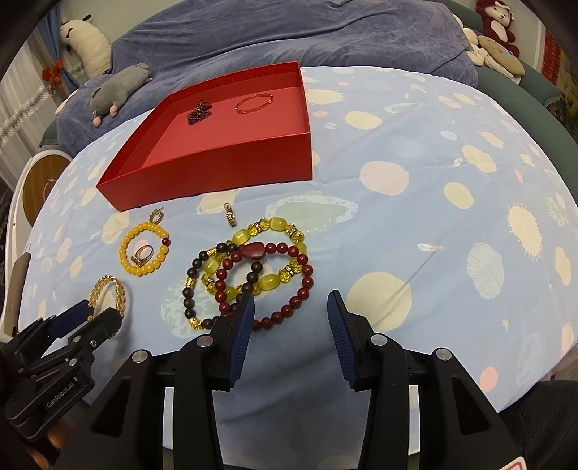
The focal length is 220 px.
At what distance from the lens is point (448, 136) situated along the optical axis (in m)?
0.211

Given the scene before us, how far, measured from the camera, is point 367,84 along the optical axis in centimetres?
30.4

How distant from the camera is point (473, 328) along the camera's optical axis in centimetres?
11.0

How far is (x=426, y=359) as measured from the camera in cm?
7.0

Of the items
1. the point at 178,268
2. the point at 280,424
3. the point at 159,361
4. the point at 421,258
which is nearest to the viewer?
the point at 159,361

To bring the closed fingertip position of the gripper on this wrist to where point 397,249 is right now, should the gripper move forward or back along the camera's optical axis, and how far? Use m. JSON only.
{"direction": "forward", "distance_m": 0.021}

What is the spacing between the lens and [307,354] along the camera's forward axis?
0.125 m

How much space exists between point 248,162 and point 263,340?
0.136m

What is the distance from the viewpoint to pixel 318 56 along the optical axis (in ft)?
2.082

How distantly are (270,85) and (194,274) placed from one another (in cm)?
32.5

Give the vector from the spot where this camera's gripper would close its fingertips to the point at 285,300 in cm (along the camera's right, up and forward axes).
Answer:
(-0.4, -0.1, 1.6)

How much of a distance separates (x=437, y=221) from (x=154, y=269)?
0.247 m

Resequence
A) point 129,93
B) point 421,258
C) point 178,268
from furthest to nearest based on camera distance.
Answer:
1. point 129,93
2. point 178,268
3. point 421,258

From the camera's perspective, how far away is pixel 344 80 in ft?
1.042

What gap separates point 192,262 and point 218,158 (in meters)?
0.087

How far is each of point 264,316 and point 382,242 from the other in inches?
3.88

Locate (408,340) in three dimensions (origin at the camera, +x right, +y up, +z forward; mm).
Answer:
(74, -61, 118)

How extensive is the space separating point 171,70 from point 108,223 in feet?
4.172

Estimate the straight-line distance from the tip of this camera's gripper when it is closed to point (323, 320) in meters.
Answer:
0.024

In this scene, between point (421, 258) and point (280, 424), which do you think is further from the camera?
point (421, 258)

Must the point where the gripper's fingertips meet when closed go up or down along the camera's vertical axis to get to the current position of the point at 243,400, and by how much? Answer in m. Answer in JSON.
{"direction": "down", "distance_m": 0.062}

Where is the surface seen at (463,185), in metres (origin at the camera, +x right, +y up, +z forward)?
(0.175, 0.059, 0.171)

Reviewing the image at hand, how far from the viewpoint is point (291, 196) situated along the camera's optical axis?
0.188 metres

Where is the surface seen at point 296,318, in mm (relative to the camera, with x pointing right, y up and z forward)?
(4, -48, 138)

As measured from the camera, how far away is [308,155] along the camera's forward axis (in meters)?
0.169

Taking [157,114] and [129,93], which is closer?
[157,114]

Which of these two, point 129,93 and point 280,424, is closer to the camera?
point 280,424
